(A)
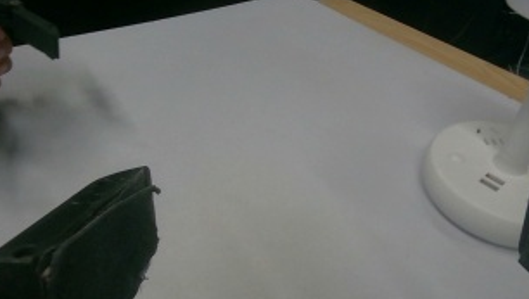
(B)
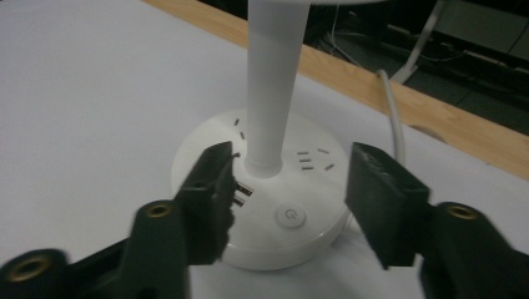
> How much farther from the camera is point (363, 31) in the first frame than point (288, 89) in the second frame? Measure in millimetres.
395
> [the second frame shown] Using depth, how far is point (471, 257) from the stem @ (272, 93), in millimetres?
92
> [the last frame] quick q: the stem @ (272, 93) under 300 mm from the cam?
yes
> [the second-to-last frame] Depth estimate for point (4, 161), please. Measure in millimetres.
324
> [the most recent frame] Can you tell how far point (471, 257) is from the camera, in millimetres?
53
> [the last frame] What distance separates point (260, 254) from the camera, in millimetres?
139
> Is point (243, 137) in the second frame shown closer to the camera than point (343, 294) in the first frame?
yes
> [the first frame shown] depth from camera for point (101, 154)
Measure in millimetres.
328
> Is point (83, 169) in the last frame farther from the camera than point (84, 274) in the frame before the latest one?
yes
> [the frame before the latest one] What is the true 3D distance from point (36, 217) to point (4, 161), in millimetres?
79
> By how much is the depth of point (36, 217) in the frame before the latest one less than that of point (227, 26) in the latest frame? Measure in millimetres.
131
